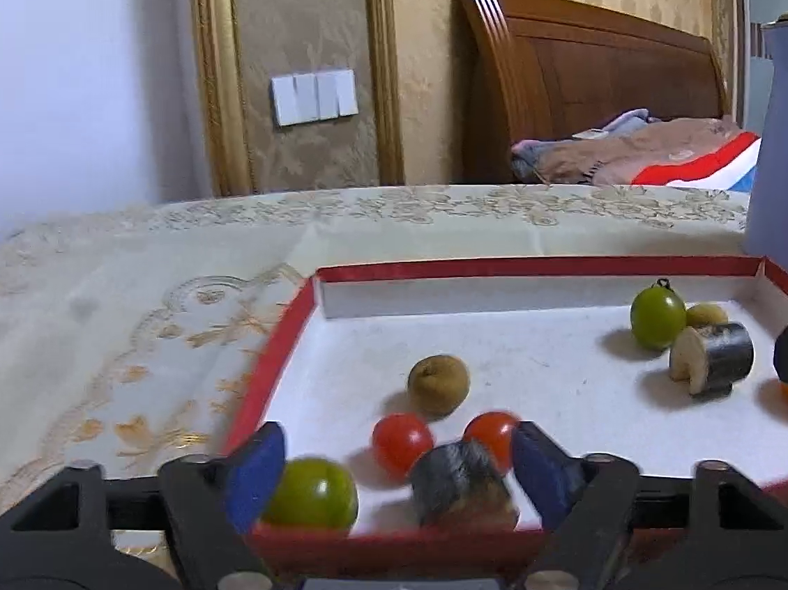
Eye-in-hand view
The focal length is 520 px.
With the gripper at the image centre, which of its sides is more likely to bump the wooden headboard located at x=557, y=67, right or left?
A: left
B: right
B

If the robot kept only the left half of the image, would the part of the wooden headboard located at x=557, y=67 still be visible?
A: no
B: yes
A

